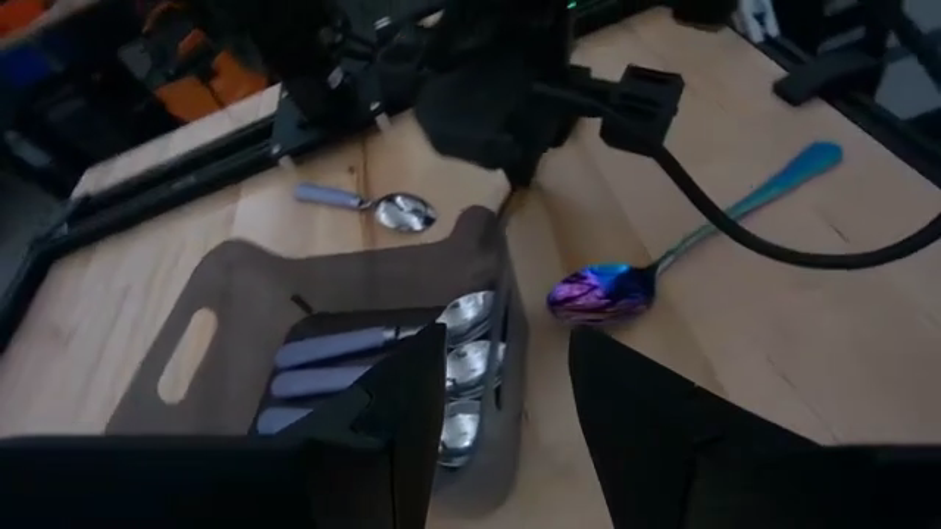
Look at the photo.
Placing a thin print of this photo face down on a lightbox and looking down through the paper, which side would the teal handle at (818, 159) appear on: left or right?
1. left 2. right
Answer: 1.
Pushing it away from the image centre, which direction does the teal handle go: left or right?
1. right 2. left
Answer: 1.
